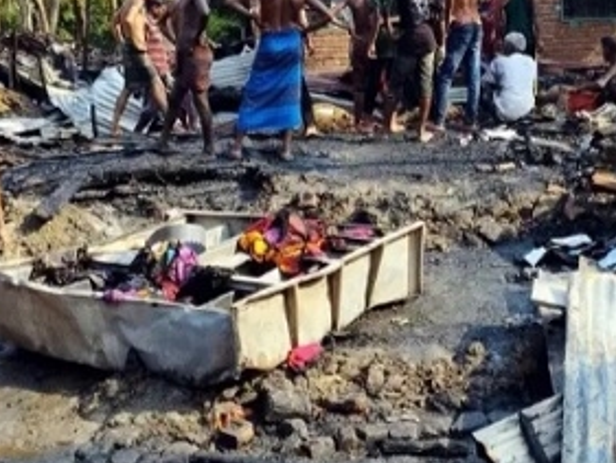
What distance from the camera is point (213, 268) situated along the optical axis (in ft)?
21.0

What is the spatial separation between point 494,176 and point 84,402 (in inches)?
186

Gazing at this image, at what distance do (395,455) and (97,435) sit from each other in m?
1.40

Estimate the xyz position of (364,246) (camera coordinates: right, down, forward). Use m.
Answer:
(0.32, 0.09, 6.87)

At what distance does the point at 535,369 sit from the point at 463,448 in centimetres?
107

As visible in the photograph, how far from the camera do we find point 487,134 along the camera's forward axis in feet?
38.1

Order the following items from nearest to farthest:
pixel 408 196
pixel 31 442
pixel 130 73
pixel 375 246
1. pixel 31 442
2. pixel 375 246
3. pixel 408 196
4. pixel 130 73

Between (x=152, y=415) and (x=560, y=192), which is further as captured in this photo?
(x=560, y=192)

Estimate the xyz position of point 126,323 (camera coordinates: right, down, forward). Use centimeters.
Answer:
(-90, 46, 613)

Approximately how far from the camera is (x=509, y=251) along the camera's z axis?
8505mm

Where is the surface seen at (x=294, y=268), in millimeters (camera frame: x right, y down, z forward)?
(-69, 202, 6628)

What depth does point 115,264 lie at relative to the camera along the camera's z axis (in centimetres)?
692

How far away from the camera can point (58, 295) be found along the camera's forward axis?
20.6 feet

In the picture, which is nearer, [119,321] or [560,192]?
[119,321]

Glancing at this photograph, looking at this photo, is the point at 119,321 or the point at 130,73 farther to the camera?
the point at 130,73

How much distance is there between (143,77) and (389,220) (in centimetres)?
373

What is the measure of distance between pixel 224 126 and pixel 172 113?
79.3 inches

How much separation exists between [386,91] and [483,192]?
8.06 ft

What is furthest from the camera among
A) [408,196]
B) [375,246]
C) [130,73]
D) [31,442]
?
[130,73]

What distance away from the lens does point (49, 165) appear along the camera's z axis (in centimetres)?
1040

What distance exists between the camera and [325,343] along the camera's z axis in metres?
6.60

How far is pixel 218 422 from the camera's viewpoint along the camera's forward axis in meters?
5.76

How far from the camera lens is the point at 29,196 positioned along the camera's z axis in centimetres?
935
